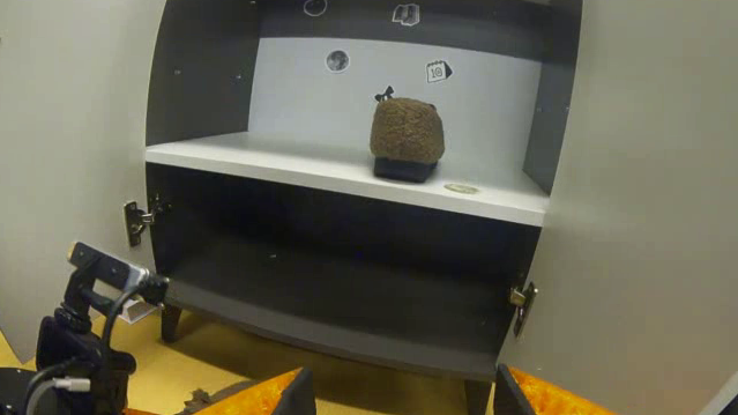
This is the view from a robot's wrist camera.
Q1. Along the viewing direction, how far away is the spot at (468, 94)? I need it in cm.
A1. 55.5

